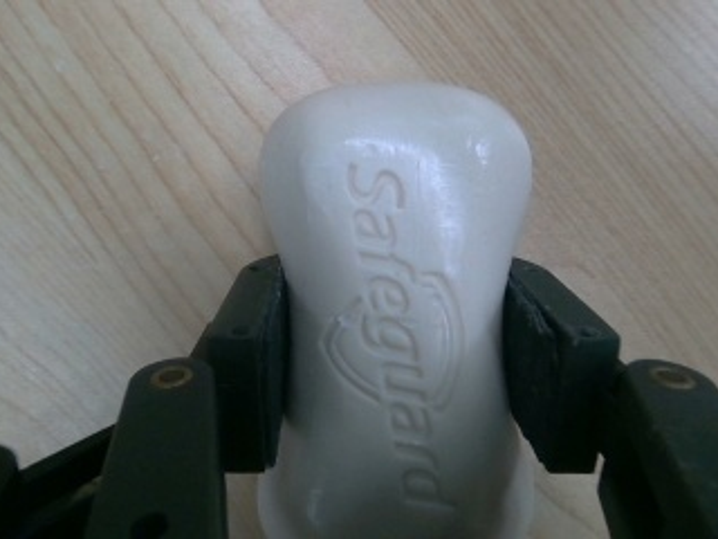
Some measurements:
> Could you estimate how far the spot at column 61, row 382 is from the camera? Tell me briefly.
Approximately 106 mm.
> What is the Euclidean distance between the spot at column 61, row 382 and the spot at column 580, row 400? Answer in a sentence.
My estimate is 104 mm.
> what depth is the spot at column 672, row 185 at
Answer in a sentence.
The spot at column 672, row 185 sits about 117 mm away.
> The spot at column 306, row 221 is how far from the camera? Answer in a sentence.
I'd estimate 69 mm.
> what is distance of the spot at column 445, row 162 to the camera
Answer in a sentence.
It's 69 mm away.
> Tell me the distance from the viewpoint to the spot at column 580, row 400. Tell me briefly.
About 69 mm.
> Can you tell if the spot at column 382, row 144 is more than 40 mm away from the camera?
Yes
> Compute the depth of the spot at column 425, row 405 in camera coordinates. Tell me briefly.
About 69 mm.
